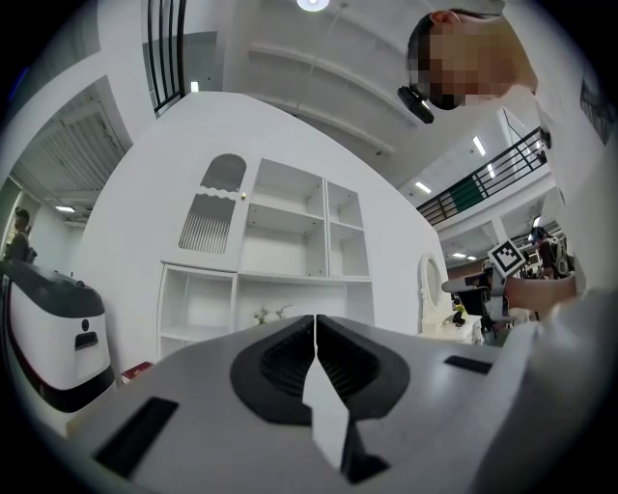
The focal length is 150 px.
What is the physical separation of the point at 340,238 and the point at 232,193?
733 mm

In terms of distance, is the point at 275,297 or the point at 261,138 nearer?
the point at 275,297

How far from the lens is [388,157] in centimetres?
481.1

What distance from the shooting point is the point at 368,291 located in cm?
80.5

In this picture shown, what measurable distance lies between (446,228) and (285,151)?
455.8 cm

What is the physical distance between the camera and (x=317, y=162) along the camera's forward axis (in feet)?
4.300

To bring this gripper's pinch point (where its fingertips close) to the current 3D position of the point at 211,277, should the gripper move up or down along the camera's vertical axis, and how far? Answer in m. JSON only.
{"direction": "down", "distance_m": 0.084}

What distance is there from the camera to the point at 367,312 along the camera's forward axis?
78.0 centimetres

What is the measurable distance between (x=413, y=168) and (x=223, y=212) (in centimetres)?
574.8

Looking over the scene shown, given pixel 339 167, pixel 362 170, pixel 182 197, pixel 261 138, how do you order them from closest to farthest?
pixel 182 197 → pixel 261 138 → pixel 339 167 → pixel 362 170

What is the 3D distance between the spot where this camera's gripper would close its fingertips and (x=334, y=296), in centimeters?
89.5

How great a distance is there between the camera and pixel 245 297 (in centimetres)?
72.4

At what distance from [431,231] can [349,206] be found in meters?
1.839

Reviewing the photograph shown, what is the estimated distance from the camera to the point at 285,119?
4.799 feet

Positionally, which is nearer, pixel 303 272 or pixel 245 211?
pixel 245 211

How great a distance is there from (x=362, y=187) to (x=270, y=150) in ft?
3.244

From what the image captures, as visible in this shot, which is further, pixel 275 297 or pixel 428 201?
pixel 428 201

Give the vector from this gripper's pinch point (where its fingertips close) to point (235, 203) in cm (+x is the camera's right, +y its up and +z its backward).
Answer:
(-34.7, 23.9, -46.9)

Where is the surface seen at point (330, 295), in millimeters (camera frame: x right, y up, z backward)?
(120, -336, -936)

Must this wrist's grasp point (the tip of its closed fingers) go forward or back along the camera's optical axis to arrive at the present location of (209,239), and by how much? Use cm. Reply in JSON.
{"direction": "forward", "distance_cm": 38.2}

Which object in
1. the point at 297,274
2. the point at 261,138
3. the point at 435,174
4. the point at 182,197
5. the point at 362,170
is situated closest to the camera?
the point at 182,197

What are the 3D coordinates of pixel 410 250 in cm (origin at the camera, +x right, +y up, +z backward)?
(110.0, -5.5, -145.4)

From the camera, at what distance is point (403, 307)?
1.127m

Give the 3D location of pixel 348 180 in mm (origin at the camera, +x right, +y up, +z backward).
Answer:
(362, 663, -1395)

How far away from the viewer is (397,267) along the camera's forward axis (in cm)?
124.5

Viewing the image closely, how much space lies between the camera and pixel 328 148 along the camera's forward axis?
4.988 feet

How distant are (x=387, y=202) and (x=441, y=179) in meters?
4.669
